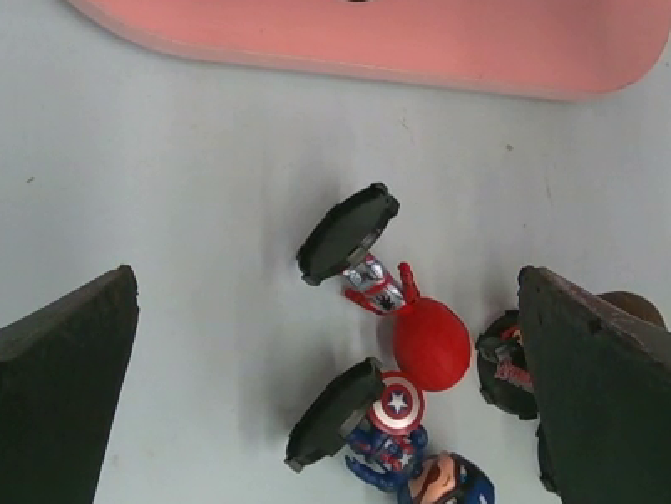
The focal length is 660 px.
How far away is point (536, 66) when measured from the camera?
360 mm

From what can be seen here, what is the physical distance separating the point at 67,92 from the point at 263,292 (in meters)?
0.13

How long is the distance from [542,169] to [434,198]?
0.08 metres

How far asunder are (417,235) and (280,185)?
80 millimetres

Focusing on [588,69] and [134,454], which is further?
[588,69]

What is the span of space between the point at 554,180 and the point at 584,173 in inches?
0.98

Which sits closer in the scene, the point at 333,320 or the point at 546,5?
the point at 333,320

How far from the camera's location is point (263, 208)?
0.32 metres

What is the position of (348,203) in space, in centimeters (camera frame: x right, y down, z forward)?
(0.6, -2.3, 31.1)

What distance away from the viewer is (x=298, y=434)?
28.3cm

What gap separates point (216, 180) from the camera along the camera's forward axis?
30.9cm

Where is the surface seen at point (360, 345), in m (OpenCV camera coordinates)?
(0.012, 0.046, 0.329)

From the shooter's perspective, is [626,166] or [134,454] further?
[626,166]

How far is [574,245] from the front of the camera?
392 mm

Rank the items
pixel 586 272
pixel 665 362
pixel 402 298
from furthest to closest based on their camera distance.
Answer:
pixel 586 272 → pixel 402 298 → pixel 665 362

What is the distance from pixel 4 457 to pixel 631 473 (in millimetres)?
89

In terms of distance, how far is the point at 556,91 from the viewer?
1.216 feet

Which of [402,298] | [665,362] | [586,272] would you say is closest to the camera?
[665,362]

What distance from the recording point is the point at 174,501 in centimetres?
28.6

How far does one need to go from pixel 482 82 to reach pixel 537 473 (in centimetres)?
21.4

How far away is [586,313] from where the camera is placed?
0.11 m

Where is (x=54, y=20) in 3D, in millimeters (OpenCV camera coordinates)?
(-127, -104, 286)

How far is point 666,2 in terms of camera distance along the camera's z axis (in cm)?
41.0
